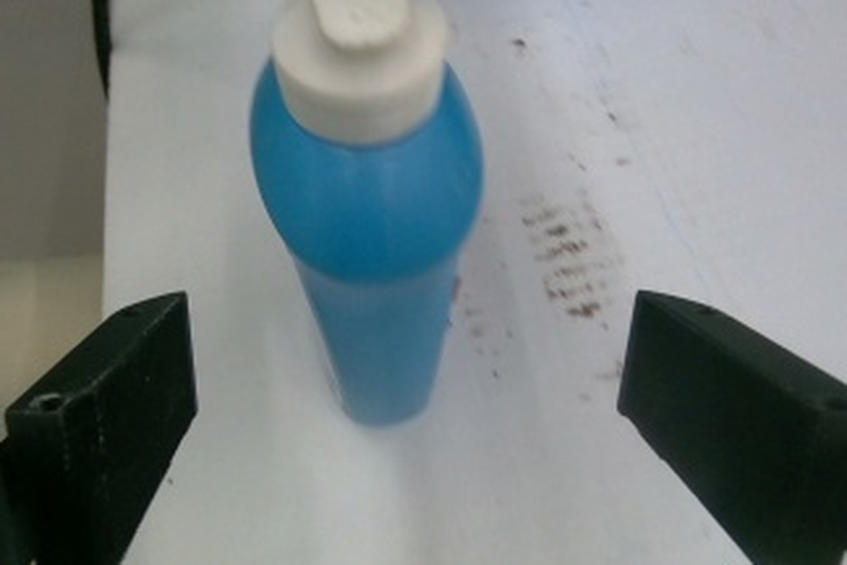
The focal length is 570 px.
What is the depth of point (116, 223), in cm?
31.2
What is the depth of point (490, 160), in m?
0.32
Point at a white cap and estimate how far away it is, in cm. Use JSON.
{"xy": [362, 30], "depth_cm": 9.2}
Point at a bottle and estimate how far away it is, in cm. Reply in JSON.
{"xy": [364, 134], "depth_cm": 10.4}
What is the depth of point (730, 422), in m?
0.07
